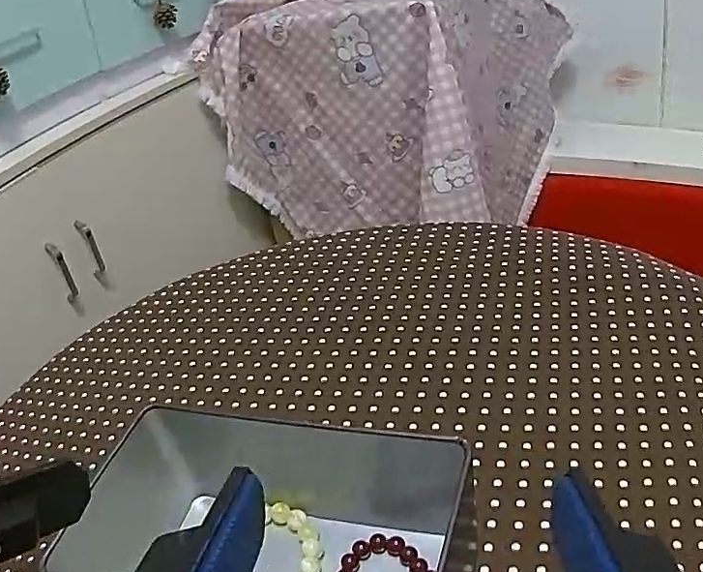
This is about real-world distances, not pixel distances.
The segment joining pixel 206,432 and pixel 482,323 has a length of 19 centimeters.
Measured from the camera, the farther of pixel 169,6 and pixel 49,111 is pixel 169,6.
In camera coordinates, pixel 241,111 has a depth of 112 centimeters.
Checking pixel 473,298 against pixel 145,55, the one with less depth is pixel 473,298.
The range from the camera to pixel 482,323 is 36 centimeters.
